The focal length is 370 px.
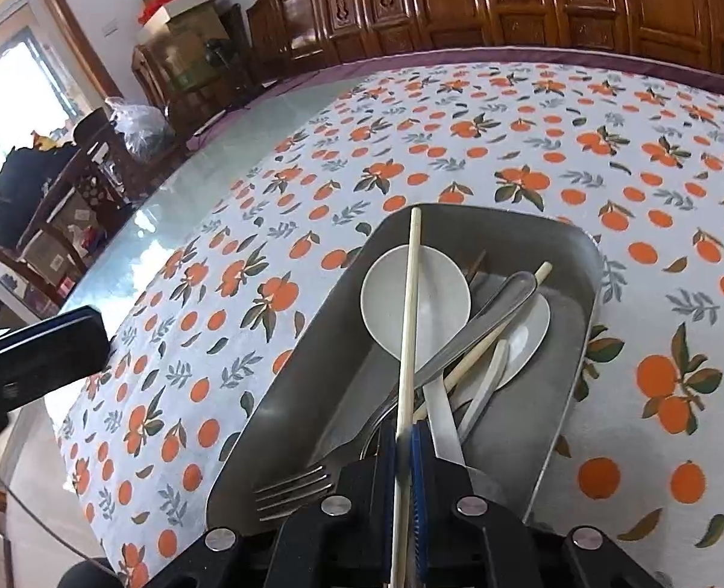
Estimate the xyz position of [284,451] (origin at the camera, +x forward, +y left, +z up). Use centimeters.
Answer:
(17.1, 4.0, -7.7)

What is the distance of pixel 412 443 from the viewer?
0.344ft

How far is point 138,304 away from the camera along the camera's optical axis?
1.307ft

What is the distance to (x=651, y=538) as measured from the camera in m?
0.099

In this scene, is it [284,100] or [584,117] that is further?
[284,100]

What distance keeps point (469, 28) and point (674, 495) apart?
4.445ft

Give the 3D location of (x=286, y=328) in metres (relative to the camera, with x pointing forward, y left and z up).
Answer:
(0.265, 0.055, -0.024)

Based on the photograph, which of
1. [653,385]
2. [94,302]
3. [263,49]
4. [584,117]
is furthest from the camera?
[263,49]

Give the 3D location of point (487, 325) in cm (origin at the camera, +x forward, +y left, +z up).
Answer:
(17.6, -6.2, -1.5)

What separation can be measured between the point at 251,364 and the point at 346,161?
25.7 cm

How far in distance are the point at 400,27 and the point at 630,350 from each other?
1.419 m

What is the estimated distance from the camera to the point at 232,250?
1.227 ft

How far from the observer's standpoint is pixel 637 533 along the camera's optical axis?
0.103 metres

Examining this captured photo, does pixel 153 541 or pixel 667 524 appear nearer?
pixel 667 524

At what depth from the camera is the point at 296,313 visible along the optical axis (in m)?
0.271

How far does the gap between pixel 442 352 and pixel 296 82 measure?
159.4 cm

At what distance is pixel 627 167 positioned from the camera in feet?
0.821

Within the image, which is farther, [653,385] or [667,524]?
[653,385]

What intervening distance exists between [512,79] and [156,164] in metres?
1.615

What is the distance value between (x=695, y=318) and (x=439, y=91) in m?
0.453

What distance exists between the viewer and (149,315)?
0.369 meters

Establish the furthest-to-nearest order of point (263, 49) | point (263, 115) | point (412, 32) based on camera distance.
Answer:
1. point (263, 49)
2. point (412, 32)
3. point (263, 115)

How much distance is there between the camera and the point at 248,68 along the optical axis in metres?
1.603
